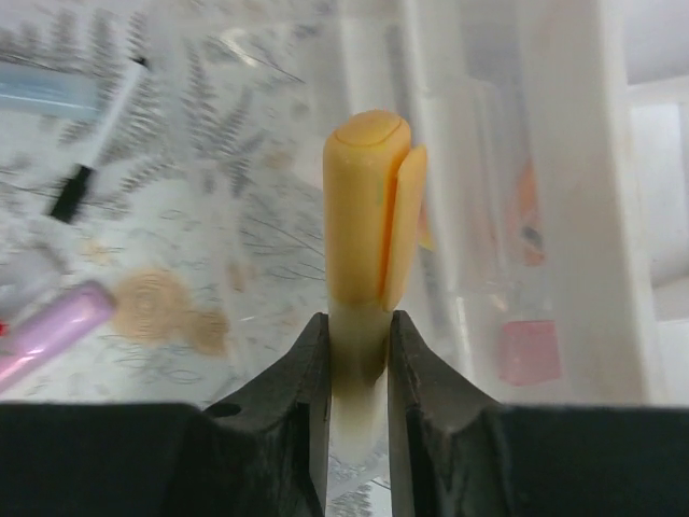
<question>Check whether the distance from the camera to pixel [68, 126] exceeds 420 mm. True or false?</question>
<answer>false</answer>
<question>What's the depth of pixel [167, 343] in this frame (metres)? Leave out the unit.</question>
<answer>0.288</answer>
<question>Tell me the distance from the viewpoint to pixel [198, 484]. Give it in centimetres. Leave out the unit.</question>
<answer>3.8</answer>
